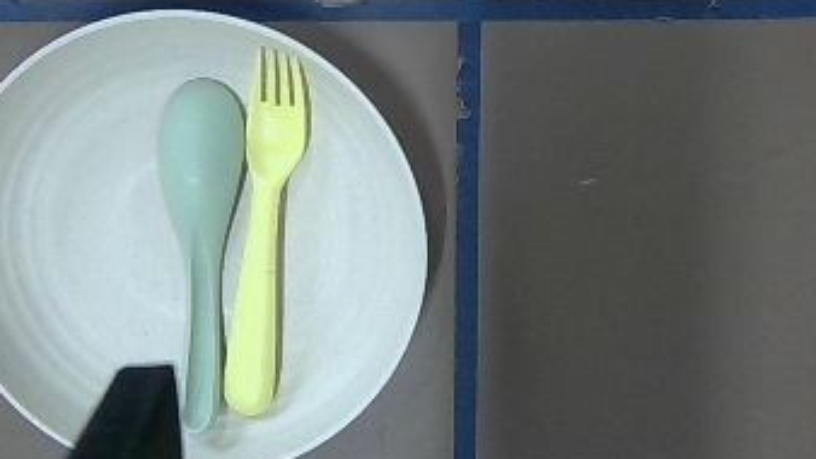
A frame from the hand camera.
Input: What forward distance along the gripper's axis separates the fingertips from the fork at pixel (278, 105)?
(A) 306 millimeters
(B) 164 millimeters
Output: (A)
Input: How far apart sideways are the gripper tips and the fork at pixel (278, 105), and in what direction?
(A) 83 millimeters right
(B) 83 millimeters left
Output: (B)
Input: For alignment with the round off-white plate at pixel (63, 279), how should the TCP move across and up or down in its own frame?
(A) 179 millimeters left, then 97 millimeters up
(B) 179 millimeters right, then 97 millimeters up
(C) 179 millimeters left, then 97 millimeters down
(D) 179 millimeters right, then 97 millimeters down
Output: (C)
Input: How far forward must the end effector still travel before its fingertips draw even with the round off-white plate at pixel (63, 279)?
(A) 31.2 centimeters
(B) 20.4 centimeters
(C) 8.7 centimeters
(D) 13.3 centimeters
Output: (A)
